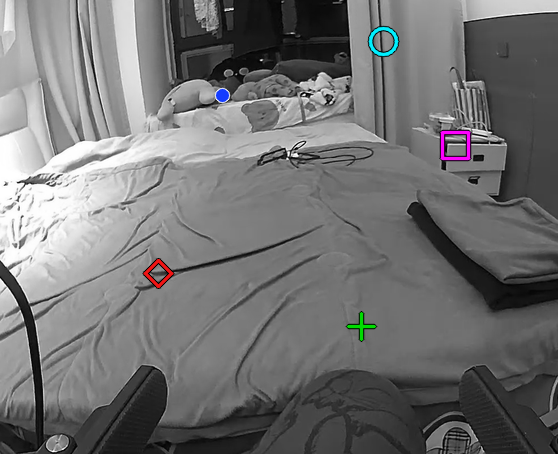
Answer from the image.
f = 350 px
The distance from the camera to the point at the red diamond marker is 0.55 meters.
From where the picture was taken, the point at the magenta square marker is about 1.38 meters away.
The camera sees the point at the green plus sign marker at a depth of 0.39 meters.
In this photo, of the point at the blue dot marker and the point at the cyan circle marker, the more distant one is the point at the blue dot marker.
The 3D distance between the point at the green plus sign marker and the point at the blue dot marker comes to 1.63 meters.
